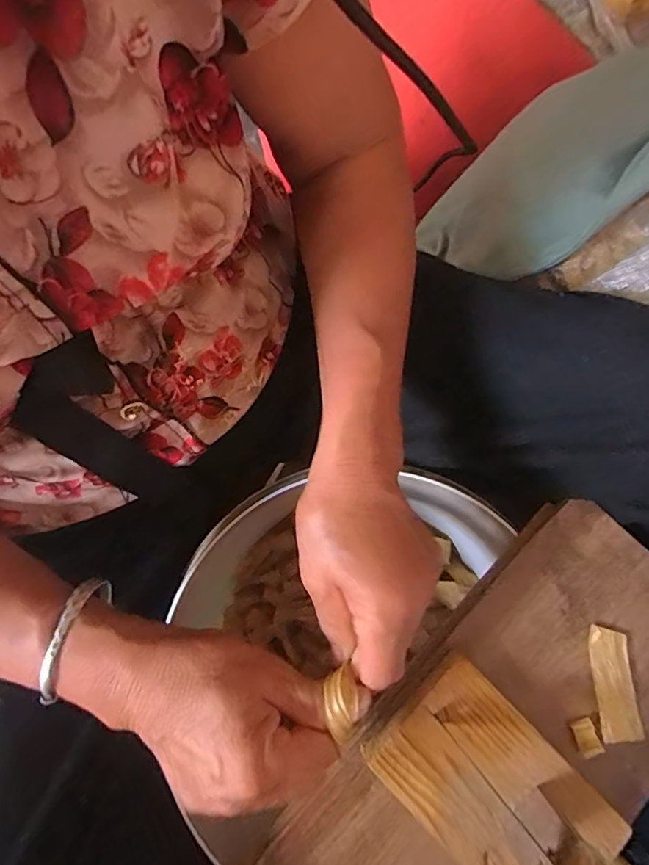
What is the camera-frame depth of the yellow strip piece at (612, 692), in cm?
34.7
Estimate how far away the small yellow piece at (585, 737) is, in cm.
34.0
